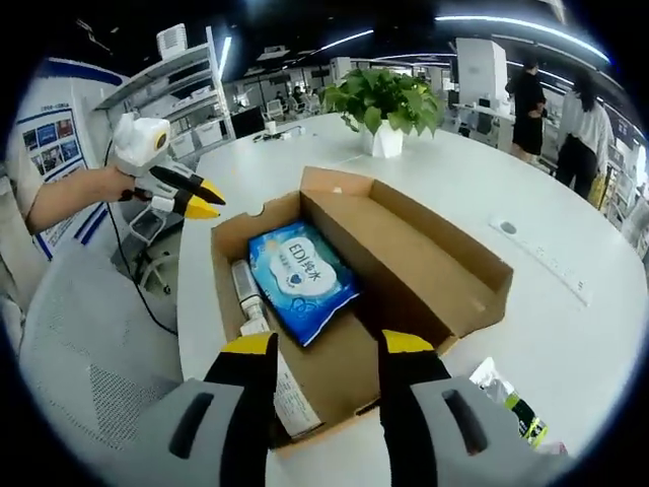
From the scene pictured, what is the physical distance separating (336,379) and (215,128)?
92.88 inches

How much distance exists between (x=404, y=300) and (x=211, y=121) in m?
2.361

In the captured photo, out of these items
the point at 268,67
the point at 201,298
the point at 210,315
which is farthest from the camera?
the point at 268,67

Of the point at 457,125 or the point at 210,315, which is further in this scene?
the point at 457,125

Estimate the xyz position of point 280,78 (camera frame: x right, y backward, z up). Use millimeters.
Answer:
(-1352, -4987, 4866)

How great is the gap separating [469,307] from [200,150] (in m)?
2.365

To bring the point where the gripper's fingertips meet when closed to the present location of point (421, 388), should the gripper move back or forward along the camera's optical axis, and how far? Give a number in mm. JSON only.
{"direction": "back", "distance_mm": 75}

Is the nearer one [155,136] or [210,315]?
[155,136]

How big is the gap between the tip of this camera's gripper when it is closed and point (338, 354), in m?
0.109

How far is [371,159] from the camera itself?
2.031 ft

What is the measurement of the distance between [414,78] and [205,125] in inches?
81.50

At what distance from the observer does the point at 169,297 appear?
1.353 meters

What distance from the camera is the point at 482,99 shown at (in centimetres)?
286.1

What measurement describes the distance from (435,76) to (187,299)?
6190mm

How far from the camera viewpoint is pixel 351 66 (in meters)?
4.739

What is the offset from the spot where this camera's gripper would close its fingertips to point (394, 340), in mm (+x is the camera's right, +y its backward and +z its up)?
(21, 39, 8)

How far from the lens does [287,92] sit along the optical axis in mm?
5313

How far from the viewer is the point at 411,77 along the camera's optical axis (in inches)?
17.22

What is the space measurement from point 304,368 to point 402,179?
469mm

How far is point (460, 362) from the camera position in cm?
17.2

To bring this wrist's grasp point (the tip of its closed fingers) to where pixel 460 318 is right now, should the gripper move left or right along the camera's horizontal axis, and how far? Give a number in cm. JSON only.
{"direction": "right", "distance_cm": 10.1}

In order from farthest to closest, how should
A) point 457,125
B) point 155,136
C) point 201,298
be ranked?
point 457,125, point 201,298, point 155,136

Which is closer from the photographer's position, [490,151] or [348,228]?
[348,228]

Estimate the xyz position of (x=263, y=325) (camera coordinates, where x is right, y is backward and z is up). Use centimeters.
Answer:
(-5.9, -18.6, -8.1)

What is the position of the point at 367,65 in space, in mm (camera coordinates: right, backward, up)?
(1249, -4670, 5173)

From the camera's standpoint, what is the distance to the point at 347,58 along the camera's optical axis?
4.557m

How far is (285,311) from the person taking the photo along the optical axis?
0.241 metres
